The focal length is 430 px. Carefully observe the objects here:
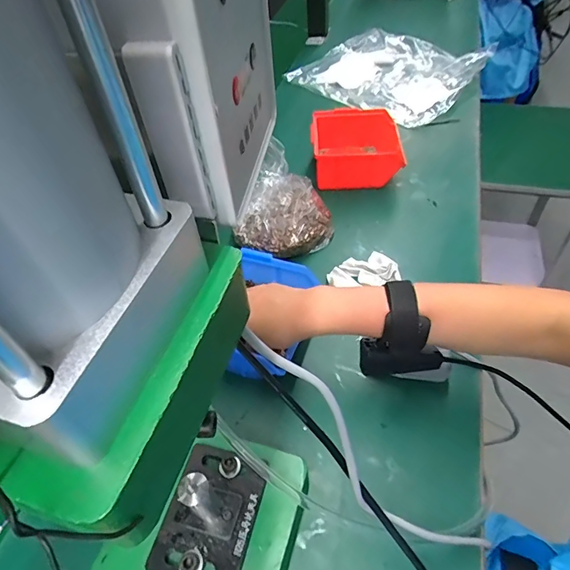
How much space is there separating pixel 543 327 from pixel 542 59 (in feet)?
6.379

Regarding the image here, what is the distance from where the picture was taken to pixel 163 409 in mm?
117

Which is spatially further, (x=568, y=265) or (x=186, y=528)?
(x=568, y=265)

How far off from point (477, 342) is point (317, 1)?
982mm

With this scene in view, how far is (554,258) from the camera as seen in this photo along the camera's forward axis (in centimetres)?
138.2

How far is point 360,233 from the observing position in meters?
0.583

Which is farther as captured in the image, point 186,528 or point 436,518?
point 436,518

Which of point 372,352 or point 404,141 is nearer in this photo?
point 372,352

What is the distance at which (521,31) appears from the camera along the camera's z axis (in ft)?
5.312

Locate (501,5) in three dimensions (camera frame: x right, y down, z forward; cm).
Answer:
(76.1, -98.3, 149.5)

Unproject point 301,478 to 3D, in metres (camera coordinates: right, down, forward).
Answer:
(0.014, 0.157, 0.345)

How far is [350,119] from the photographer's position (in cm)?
68.2

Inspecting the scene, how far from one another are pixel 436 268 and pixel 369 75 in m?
0.565

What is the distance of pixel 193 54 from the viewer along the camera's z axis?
11.4cm

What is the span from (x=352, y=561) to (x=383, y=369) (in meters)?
0.157

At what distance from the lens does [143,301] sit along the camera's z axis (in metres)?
0.134

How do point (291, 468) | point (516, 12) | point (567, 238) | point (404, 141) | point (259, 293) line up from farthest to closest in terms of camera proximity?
point (516, 12) → point (567, 238) → point (404, 141) → point (259, 293) → point (291, 468)

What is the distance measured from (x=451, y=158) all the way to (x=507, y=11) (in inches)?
50.98

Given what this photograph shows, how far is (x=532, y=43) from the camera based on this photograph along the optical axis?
1.664 m

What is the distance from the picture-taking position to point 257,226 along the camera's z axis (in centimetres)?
54.5

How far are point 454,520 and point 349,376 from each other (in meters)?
0.153

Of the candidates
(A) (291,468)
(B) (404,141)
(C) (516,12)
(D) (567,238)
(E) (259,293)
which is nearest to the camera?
(A) (291,468)

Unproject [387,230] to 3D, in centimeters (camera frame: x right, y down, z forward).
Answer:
(14.0, -7.4, 58.3)
